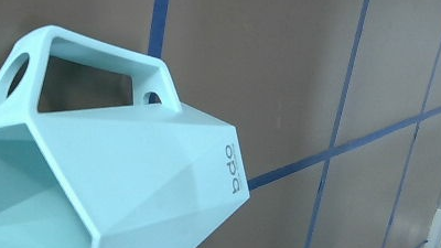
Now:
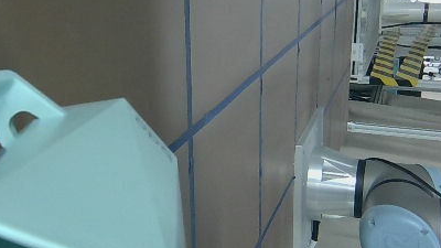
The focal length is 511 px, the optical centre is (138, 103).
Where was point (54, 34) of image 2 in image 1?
[230, 22]
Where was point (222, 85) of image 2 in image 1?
[373, 118]
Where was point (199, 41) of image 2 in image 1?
[361, 67]
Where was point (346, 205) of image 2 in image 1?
out of view
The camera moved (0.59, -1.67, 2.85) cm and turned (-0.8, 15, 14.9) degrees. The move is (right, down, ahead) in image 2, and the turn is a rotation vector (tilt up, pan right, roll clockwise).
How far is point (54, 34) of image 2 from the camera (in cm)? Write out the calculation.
Same point in image 1: (230, 22)
Lens distortion: small
Without the rotation = (230, 22) rotated by (0.8, -15, -14.9) degrees = (72, 12)
Disparity in y = 12 - 34 = -22 px
Pixels from centre = 12 - 103 = -91 px
Depth = (focal length * move down - pixels from centre * move ahead) / disparity = (511 * (-1.67) - (-91) * 2.85) / (-22) = (-853.37 - (-259.35)) / (-22) = -594.02 / (-22) = 27.0 cm
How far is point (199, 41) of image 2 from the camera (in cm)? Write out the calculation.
Same point in image 1: (361, 67)
Lens distortion: small
Without the rotation = (361, 67) rotated by (0.8, -15, -14.9) degrees = (201, 27)
Disparity in y = 27 - 41 = -14 px
Pixels from centre = 27 - 103 = -76 px
Depth = (focal length * move down - pixels from centre * move ahead) / disparity = (511 * (-1.67) - (-76) * 2.85) / (-14) = (-853.37 - (-216.6)) / (-14) = -636.77 / (-14) = 45.5 cm
